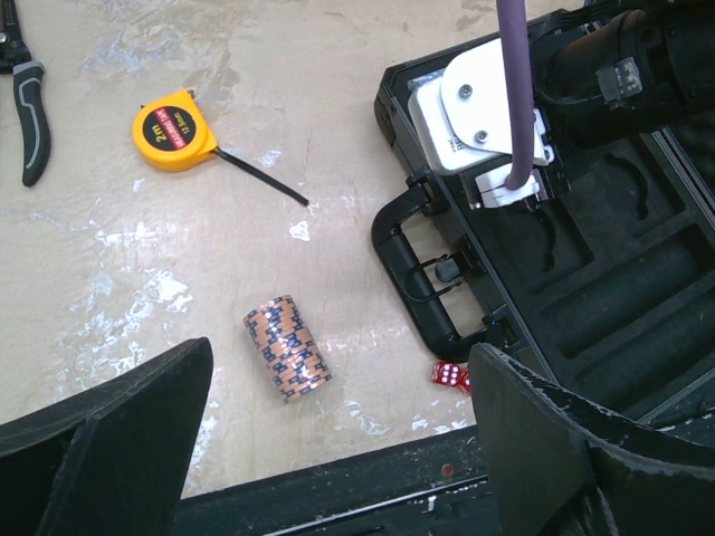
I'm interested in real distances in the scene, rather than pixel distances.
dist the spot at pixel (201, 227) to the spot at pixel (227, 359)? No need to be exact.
About 11 cm

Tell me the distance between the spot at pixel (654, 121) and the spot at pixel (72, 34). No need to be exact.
About 44 cm

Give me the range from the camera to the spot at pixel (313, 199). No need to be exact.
About 40 cm

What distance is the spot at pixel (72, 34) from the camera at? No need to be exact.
About 41 cm

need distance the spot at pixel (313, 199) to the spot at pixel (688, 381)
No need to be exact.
About 33 cm

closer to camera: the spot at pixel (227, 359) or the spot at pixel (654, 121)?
The spot at pixel (654, 121)

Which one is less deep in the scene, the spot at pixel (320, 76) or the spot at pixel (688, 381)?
The spot at pixel (688, 381)

